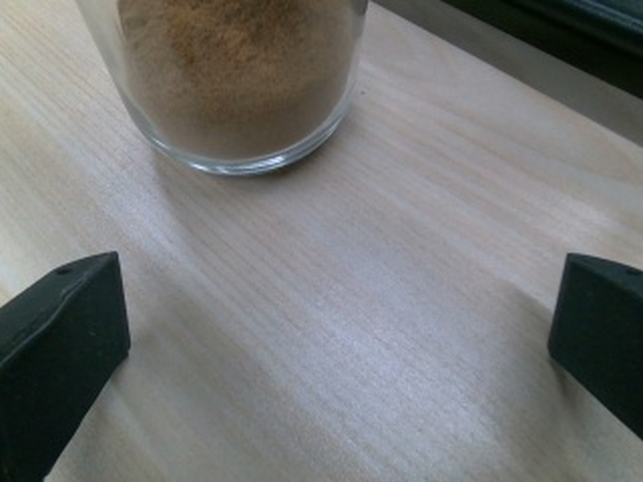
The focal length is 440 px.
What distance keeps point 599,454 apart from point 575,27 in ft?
0.49

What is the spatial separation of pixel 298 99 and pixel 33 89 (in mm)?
121

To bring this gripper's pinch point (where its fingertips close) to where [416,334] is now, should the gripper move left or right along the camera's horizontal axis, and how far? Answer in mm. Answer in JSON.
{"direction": "right", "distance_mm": 27}

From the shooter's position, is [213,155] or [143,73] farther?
[213,155]

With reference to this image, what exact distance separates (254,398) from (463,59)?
0.525 feet

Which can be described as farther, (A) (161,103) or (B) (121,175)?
(B) (121,175)

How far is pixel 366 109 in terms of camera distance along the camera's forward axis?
6.89 inches

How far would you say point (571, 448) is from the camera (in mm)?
124

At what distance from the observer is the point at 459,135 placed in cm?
17.1

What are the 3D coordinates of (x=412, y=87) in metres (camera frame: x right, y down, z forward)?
(0.037, -0.063, 0.181)

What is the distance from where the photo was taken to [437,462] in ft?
0.40

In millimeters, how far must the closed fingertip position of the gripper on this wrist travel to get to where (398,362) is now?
40

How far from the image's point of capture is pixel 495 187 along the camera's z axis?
161 millimetres

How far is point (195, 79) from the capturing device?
11.6 centimetres

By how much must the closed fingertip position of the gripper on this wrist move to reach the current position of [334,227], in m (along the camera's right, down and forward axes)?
(0.002, -0.013, 0.039)

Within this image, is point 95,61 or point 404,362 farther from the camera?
point 95,61

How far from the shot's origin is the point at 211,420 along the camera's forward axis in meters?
0.12

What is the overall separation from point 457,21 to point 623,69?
0.227ft

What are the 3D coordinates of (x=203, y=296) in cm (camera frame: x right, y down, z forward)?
(-3.8, 1.8, 13.8)

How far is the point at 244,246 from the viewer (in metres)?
0.15

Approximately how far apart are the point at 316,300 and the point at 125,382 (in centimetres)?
6.2

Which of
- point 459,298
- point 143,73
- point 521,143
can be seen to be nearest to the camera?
point 143,73

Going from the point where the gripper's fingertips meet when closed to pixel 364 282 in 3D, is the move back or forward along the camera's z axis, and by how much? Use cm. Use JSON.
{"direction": "forward", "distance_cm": 3.0}

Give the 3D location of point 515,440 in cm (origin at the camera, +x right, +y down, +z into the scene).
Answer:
(5.4, 5.6, 12.4)

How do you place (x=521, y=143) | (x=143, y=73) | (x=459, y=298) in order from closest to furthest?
(x=143, y=73) < (x=459, y=298) < (x=521, y=143)

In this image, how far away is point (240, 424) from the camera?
122mm

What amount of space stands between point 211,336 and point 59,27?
0.16 meters
